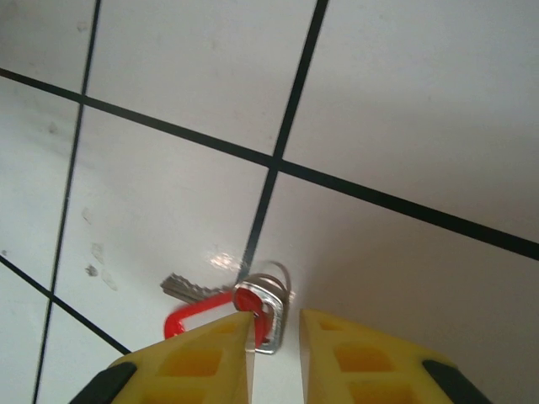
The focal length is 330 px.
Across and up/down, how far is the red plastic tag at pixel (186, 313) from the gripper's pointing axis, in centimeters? left 3.4 cm; down 2.1 cm
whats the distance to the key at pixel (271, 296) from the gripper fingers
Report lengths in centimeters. approximately 1.7 cm
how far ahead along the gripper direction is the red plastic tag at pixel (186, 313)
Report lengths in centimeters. approximately 2.7 cm
